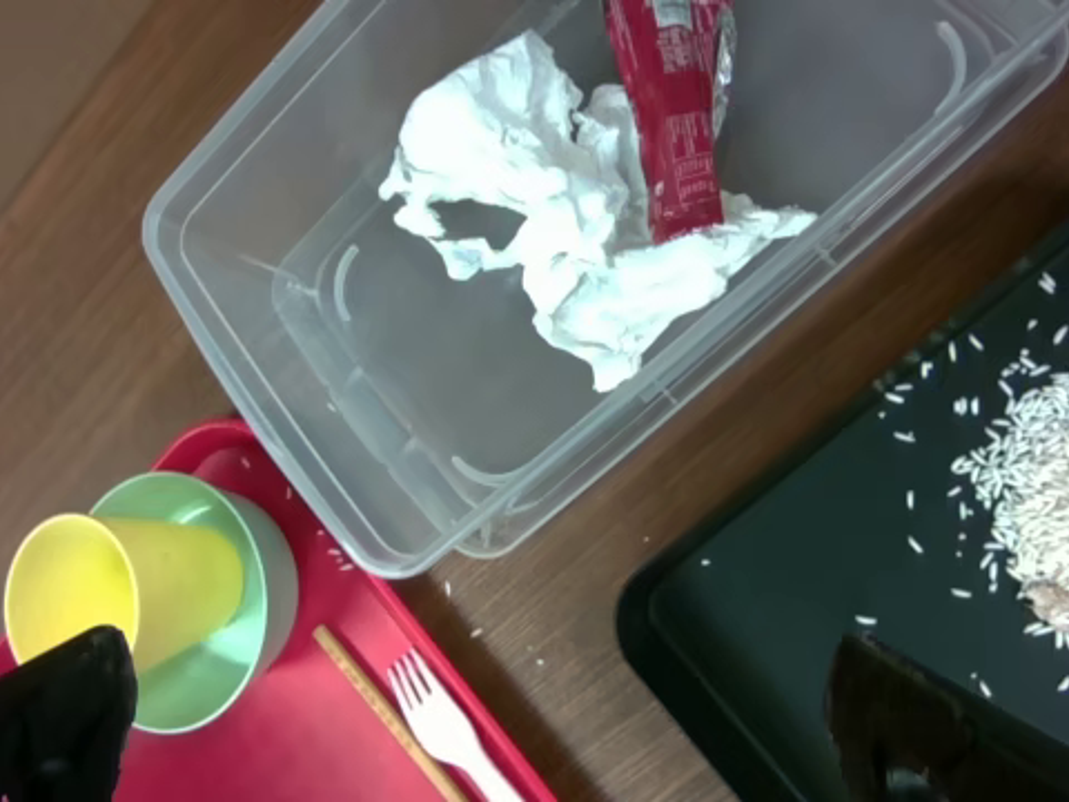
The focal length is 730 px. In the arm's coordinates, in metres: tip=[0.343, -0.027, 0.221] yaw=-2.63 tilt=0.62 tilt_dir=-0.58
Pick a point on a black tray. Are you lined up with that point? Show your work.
Black tray: at (740, 609)
Spot straight below the gripper: (648, 537)
Error right in the picture ≈ 0.036 m
Error up in the picture ≈ -0.027 m
Picture right, in the arm's axes = (cos(yaw), sin(yaw)) = (cos(-2.63), sin(-2.63)) = (-0.872, -0.490)
Picture up, in the arm's axes = (-sin(yaw), cos(yaw)) = (0.490, -0.872)
Move = error right × picture right + error up × picture up = 0.036 × (-0.872, -0.490) + (-0.027) × (0.490, -0.872) = (-0.045, 0.006) m
New position = tip + move = (0.343, -0.027) + (-0.045, 0.006) = (0.298, -0.021) m
Length of the move = √((-0.045)² + 0.006²) = 0.045 m
Lined up (within 0.02 m)? 0.045 ≥ 0.02, so no
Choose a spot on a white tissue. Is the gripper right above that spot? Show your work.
White tissue: at (488, 152)
Spot straight below the gripper: (648, 537)
Error right in the picture ≈ -0.053 m
Error up in the picture ≈ 0.153 m
Picture right, in the arm's axes = (cos(yaw), sin(yaw)) = (cos(-2.63), sin(-2.63)) = (-0.872, -0.490)
Picture up, in the arm's axes = (-sin(yaw), cos(yaw)) = (0.490, -0.872)
Move = error right × picture right + error up × picture up = -0.053 × (-0.872, -0.490) + 0.153 × (0.490, -0.872) = (0.121, -0.107) m
New position = tip + move = (0.343, -0.027) + (0.121, -0.107) = (0.464, -0.134) m
Length of the move = √(0.121² + (-0.107)²) = 0.162 m
Lined up (within 0.02 m)? 0.162 ≥ 0.02, so no
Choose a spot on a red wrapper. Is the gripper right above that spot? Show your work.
Red wrapper: at (680, 159)
Spot straight below the gripper: (648, 537)
Error right in the picture ≈ 0.020 m
Error up in the picture ≈ 0.149 m
Picture right, in the arm's axes = (cos(yaw), sin(yaw)) = (cos(-2.63), sin(-2.63)) = (-0.872, -0.490)
Picture up, in the arm's axes = (-sin(yaw), cos(yaw)) = (0.490, -0.872)
Move = error right × picture right + error up × picture up = 0.020 × (-0.872, -0.490) + 0.149 × (0.490, -0.872) = (0.056, -0.140) m
New position = tip + move = (0.343, -0.027) + (0.056, -0.140) = (0.399, -0.167) m
Length of the move = √(0.056² + (-0.140)²) = 0.151 m
Lined up (within 0.02 m)? 0.151 ≥ 0.02, so no
